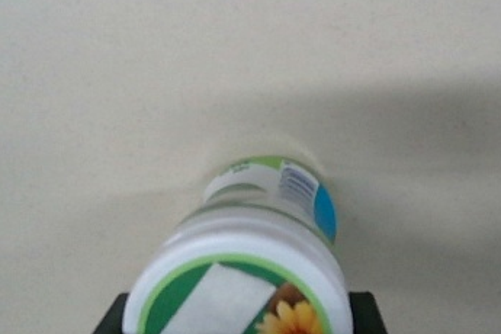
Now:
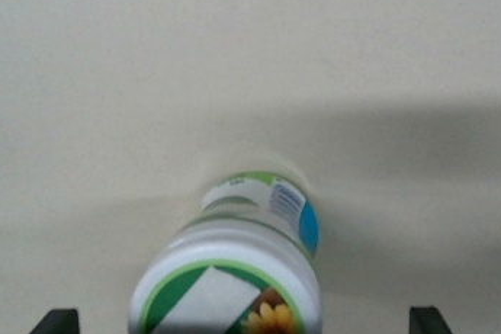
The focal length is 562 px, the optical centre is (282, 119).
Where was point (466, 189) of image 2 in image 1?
[500, 161]
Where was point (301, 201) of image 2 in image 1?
[314, 184]
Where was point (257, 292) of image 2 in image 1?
[272, 289]
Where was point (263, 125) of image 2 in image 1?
[268, 102]
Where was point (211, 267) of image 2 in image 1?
[216, 264]
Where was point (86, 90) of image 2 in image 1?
[70, 76]
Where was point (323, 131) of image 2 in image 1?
[335, 105]
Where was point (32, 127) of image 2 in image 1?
[14, 120]
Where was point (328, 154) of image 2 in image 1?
[343, 131]
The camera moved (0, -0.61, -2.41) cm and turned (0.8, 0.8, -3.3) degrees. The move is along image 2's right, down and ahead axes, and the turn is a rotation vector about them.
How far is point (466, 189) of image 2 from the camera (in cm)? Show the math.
In image 1: (500, 161)
Lens distortion: small
Without the rotation = (500, 161) rotated by (-0.8, -0.8, 3.3) degrees = (488, 181)
Parallax in x = 488 − 466 = 22 px
Pixels from centre = 488 − 282 = 206 px
Depth = (focal length × move right − pixels from centre × move ahead) / parallax = (562 × 0 − 206 × (-2.41)) / 22 = (0 − (-496.46)) / 22 = 496.46 / 22 = 22.6 cm
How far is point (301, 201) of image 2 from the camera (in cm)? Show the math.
In image 1: (314, 184)
Lens distortion: small
Without the rotation = (314, 184) rotated by (-0.8, -0.8, 3.3) degrees = (302, 193)
Parallax in y = 193 − 201 = -8 px, too small to triangulate
Estimated depth ≈ 22.2 cm
